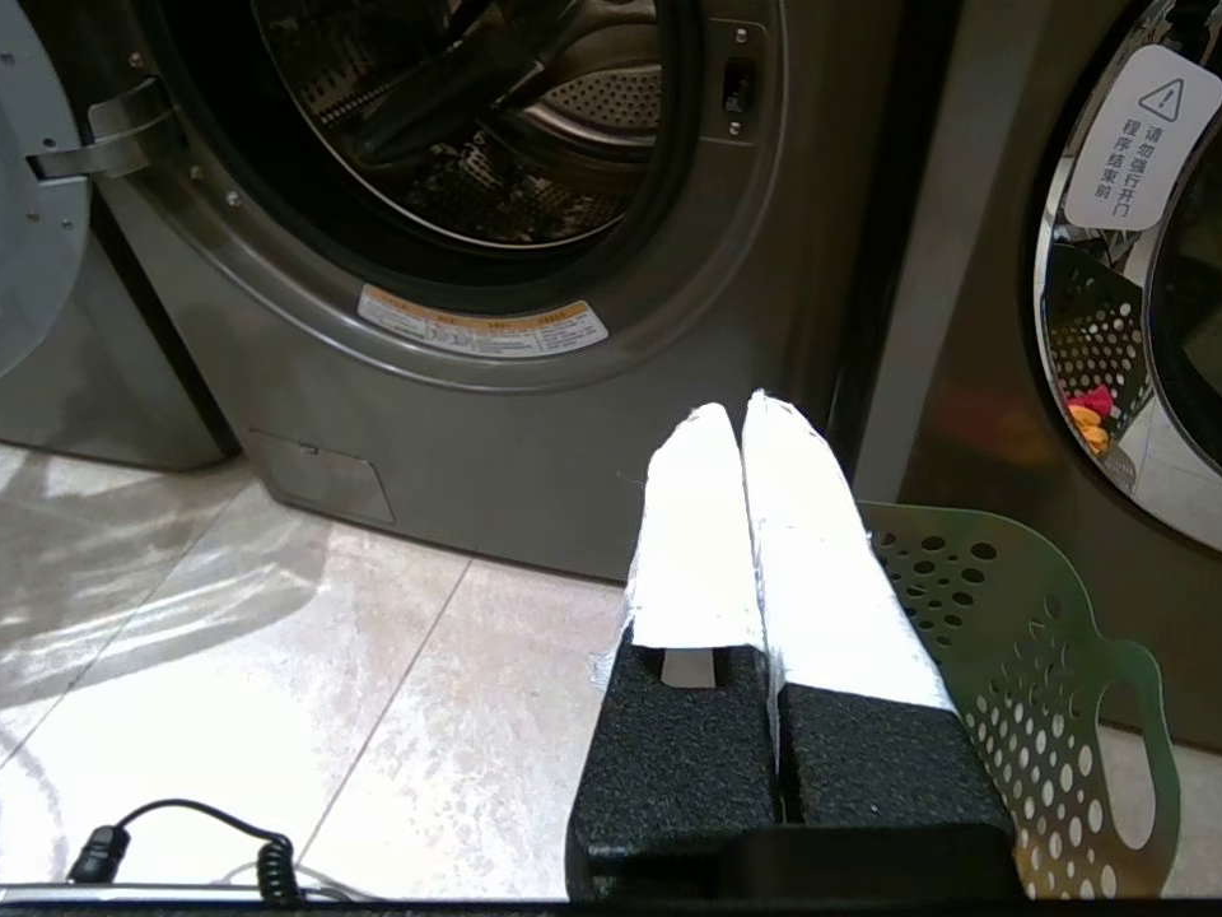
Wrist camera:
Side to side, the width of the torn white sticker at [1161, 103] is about 0.054m.
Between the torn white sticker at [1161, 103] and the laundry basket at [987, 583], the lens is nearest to the torn white sticker.
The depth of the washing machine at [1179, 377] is 0.533m.
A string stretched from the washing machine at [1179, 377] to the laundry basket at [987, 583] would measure 0.221m.
